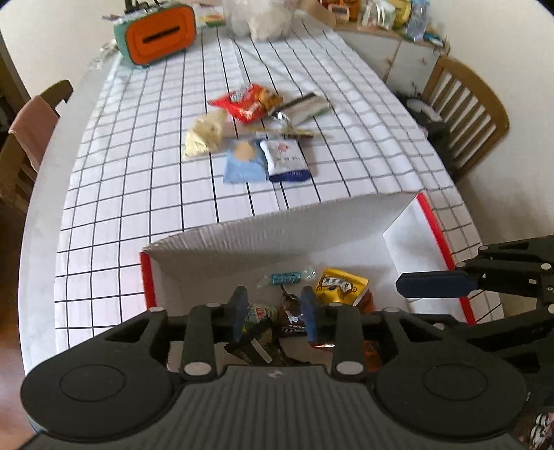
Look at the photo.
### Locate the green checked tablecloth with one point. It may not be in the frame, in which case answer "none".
none

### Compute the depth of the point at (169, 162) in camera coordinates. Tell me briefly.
Close to 14.6 inches.

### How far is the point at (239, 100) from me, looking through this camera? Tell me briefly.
The point at (239, 100) sits about 15.9 inches away.

